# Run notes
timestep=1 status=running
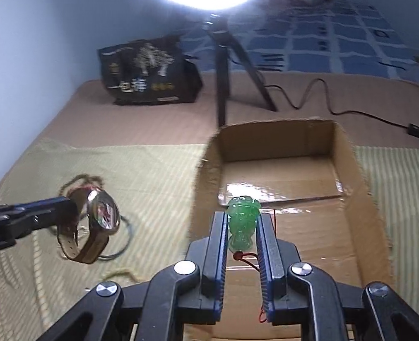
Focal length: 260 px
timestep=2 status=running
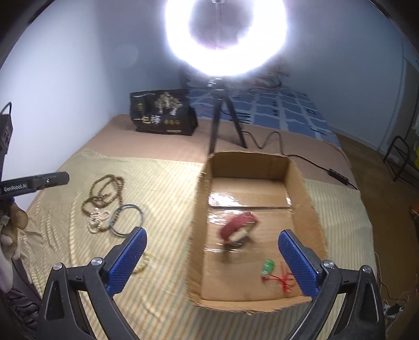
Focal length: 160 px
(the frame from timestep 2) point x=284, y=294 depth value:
6.7 in
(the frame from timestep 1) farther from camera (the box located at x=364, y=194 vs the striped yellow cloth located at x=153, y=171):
The striped yellow cloth
